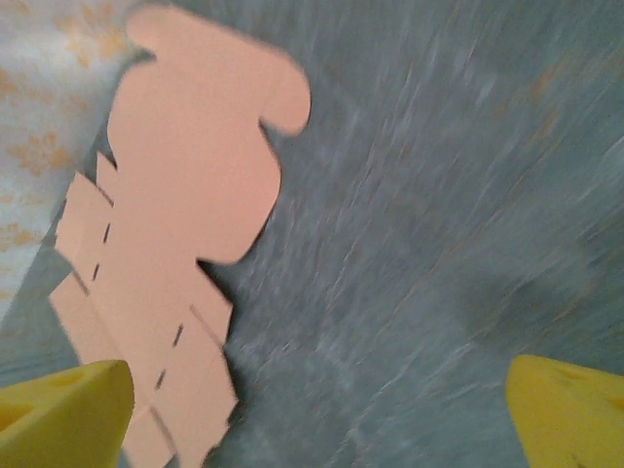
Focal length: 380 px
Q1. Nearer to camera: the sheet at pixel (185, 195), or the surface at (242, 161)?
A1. It's the surface at (242, 161).

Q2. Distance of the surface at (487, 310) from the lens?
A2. Approximately 15.1 cm.

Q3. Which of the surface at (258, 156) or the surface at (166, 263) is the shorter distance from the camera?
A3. The surface at (258, 156) is the nearer one.

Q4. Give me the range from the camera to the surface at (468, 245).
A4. The surface at (468, 245) sits about 15.6 cm away.

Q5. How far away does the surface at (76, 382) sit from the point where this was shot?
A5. Looks like 7.7 cm.

